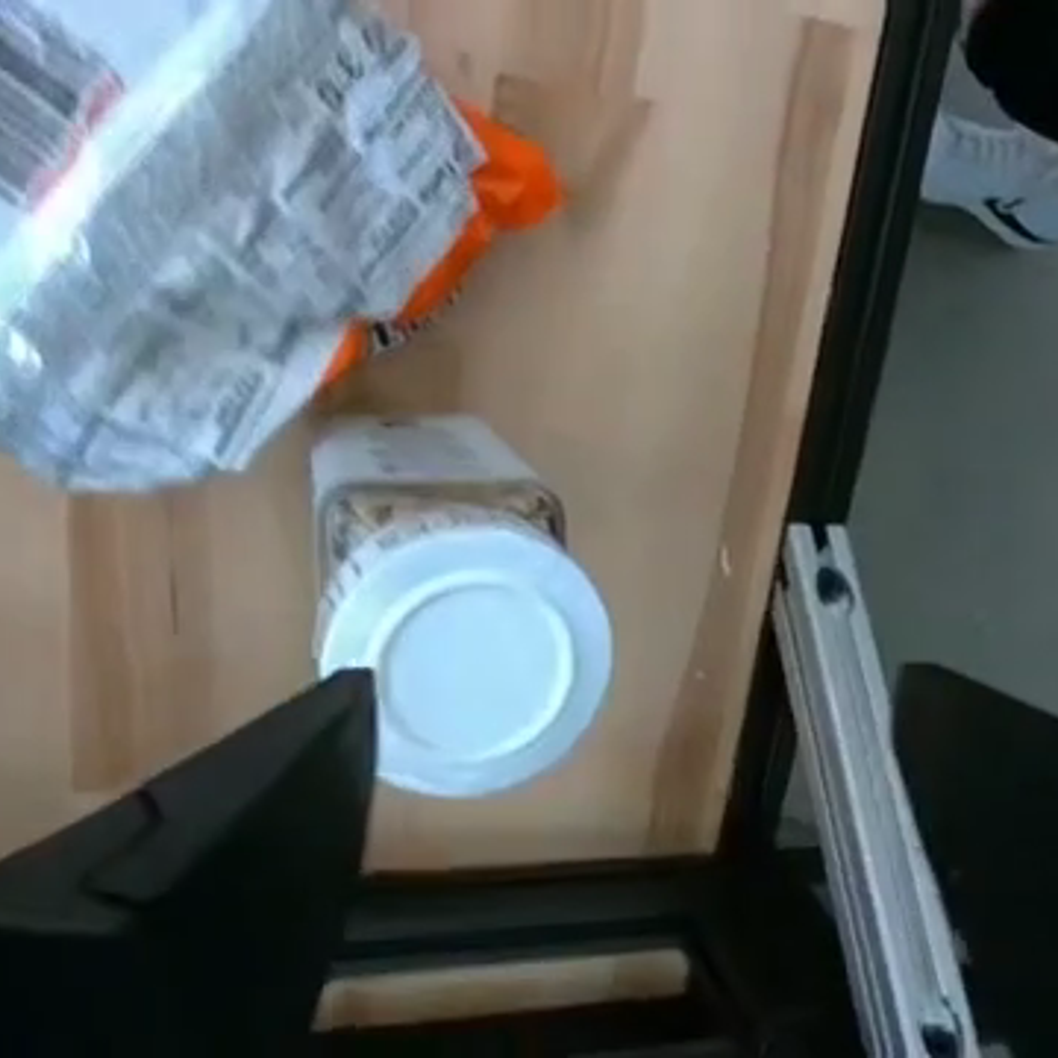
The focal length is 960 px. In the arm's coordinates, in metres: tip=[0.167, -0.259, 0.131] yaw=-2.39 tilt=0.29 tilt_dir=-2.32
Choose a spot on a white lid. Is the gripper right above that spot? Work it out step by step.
White lid: at (459, 674)
Spot straight below the gripper: (555, 597)
Error right in the picture ≈ -0.015 m
Error up in the picture ≈ -0.009 m
Picture right, in the arm's axes = (cos(yaw), sin(yaw)) = (cos(-2.39), sin(-2.39)) = (-0.731, -0.683)
Picture up, in the arm's axes = (-sin(yaw), cos(yaw)) = (0.683, -0.731)
Move = error right · picture right + error up · picture up = -0.015 · (-0.731, -0.683) + (-0.009) · (0.683, -0.731) = (0.005, 0.017) m
New position = tip + move = (0.167, -0.259) + (0.005, 0.017) = (0.172, -0.242) m
Length of the move = √(0.005² + 0.017²) = 0.018 m
Lined up (within 0.02 m)? 0.018 < 0.02, so yes
